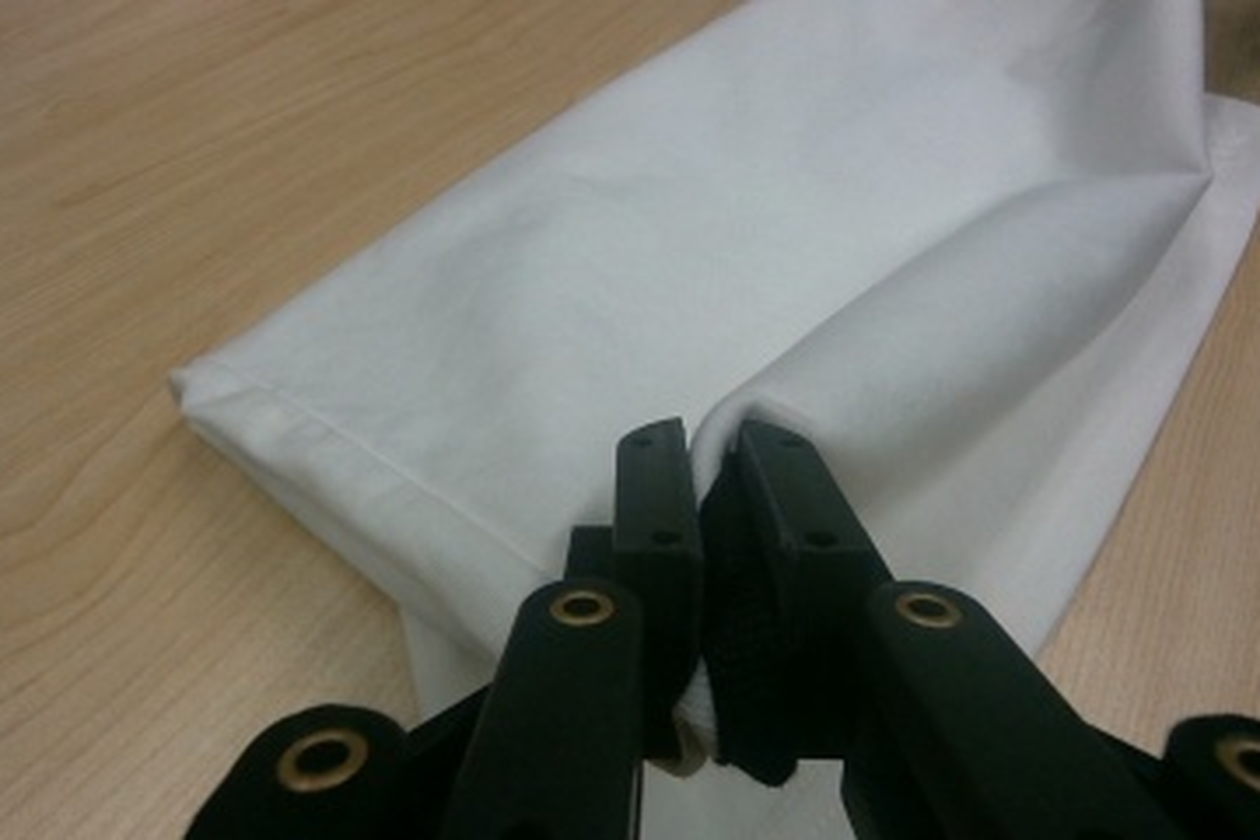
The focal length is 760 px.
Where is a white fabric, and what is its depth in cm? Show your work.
Location: (873, 232)
Endpoints: (181, 397), (1219, 294)
Size in the image = √((1219 − 181)² + (397 − 294)²) = 1043 px
Physical size ≈ 27.9 cm
Depth = focal length × physical size / size in the image = 760 × 27.9 / 1043 = 20.3 cm
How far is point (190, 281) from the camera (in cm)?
21.8
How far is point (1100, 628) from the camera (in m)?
0.155
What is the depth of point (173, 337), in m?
0.204
